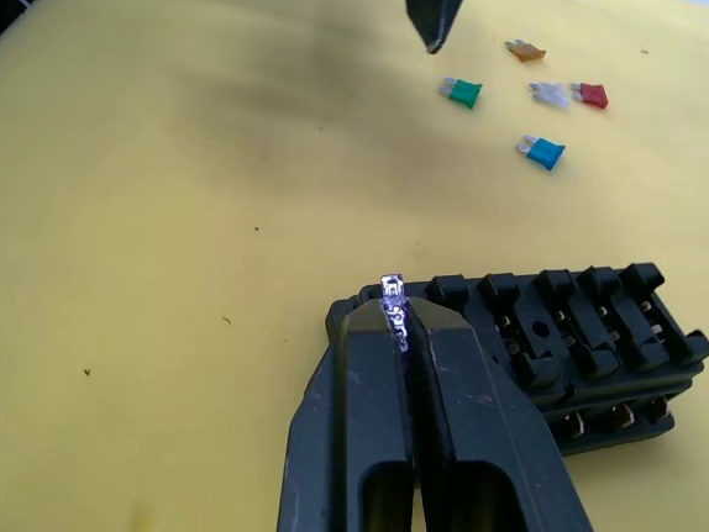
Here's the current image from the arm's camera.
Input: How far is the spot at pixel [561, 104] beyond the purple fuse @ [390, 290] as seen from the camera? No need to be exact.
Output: 0.15 metres
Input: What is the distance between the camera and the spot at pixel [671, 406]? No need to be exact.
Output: 0.16 metres
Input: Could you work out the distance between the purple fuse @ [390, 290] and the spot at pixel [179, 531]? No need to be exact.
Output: 0.07 metres
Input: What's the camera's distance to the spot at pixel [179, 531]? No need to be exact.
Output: 0.11 metres
